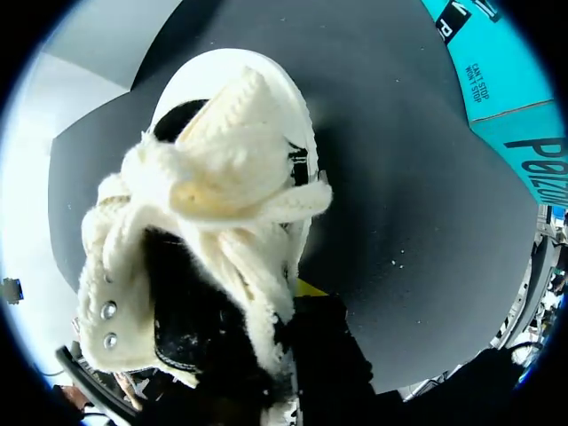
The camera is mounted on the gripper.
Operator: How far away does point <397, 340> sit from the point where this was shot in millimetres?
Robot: 132
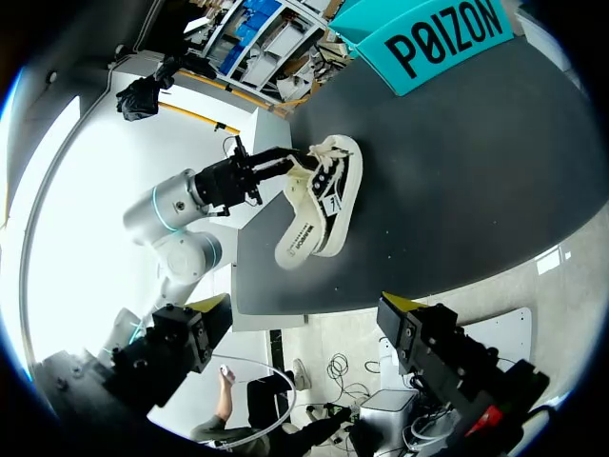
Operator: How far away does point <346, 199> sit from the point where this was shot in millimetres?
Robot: 346
